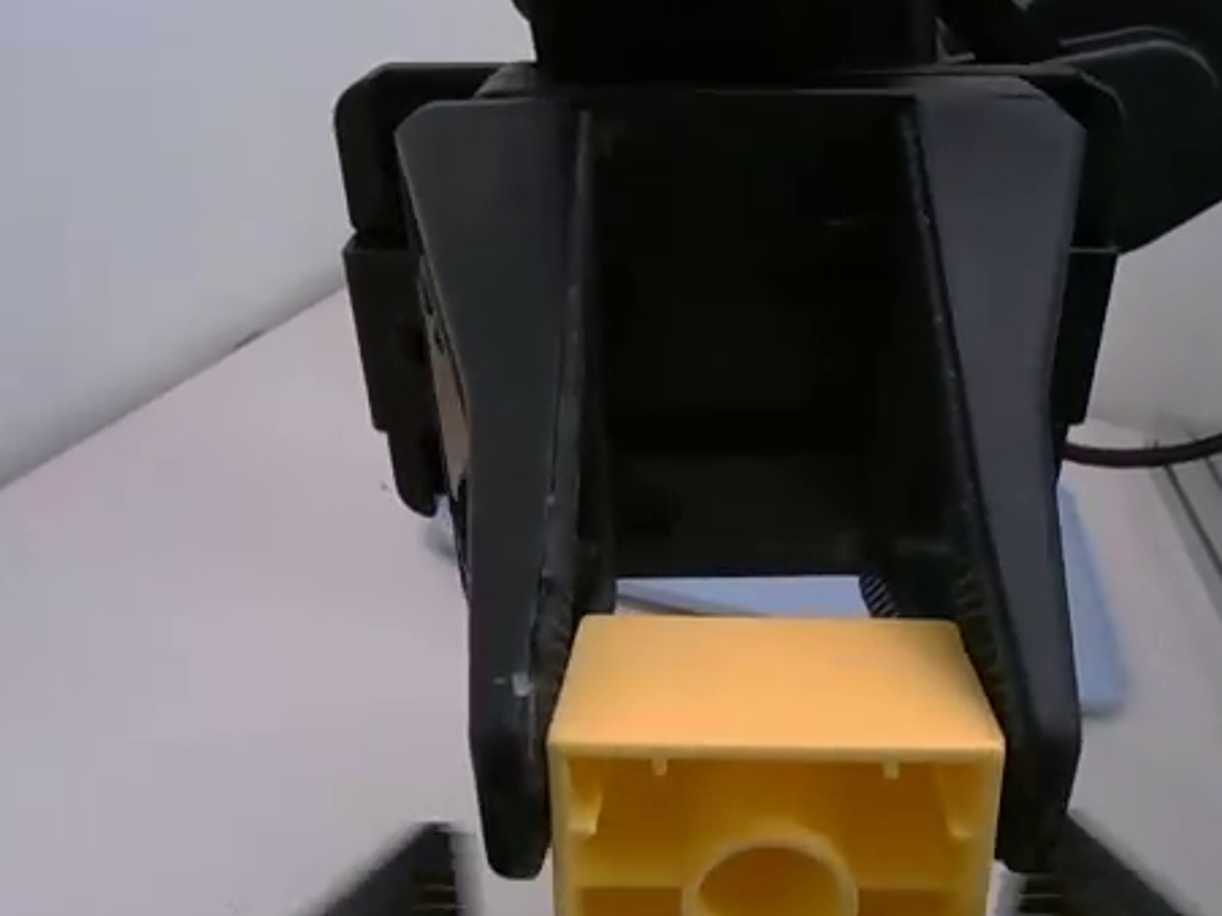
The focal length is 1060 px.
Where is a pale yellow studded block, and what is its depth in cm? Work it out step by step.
Position in the image: (778, 784)
Edge pixels: (556, 872), (987, 872)
Apparent size = 987 - 556 = 431 px
Real size ~ 3.2 cm
Depth = focal length * real size / apparent size = 1060 * 3.2 / 431 = 7.9 cm
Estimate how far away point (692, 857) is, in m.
0.078
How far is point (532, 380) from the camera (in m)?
0.092
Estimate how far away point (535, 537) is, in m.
0.084
